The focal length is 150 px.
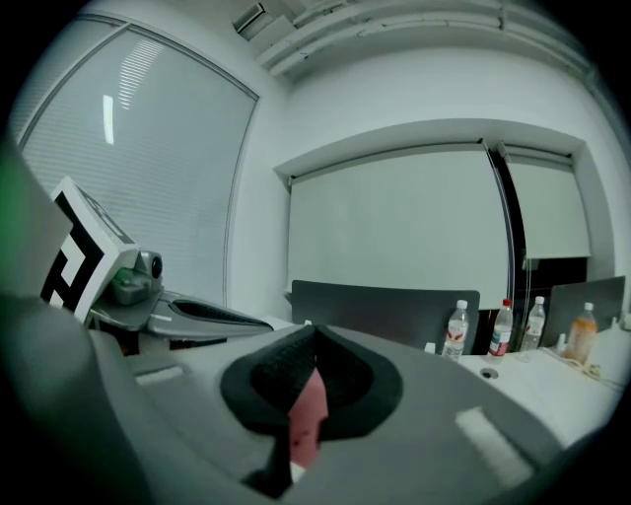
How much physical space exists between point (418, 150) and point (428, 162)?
9.2 cm

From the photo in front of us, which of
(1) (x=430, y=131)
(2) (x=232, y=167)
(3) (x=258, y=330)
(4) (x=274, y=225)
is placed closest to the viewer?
(3) (x=258, y=330)

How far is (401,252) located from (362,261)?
0.20 m

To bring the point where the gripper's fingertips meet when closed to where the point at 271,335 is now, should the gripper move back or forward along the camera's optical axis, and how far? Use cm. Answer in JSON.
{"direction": "back", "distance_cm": 2.2}

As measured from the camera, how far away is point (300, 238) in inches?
39.29

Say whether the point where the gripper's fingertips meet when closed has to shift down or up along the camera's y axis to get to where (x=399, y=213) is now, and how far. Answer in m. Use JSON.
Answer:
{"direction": "up", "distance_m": 0.239}

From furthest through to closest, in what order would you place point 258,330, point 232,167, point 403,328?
point 232,167
point 403,328
point 258,330

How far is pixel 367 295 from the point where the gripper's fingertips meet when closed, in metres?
0.51

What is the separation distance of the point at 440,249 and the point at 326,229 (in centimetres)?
61.2

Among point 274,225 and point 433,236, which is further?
point 274,225

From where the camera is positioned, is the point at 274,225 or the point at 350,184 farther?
the point at 274,225

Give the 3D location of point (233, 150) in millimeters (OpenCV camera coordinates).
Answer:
(-504, -610, 741)

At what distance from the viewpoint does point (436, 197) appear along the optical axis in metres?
0.59

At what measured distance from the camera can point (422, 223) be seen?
2.038 feet

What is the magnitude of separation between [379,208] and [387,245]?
0.20 m

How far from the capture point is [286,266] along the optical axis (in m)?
1.07

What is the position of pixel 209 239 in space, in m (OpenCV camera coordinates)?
(-0.534, -0.057, 0.656)

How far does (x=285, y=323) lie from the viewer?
783mm

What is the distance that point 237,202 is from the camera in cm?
76.0

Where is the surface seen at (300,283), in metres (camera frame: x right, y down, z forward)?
(-0.079, 0.165, 0.731)

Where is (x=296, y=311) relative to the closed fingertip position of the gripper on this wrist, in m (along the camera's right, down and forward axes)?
(-0.096, 0.261, 0.631)

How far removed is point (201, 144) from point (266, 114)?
62.1 cm

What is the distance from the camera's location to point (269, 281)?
37.12 inches

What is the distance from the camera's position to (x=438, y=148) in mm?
572

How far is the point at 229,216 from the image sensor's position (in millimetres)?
748

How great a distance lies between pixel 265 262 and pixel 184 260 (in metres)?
0.46

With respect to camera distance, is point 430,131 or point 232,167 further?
point 232,167
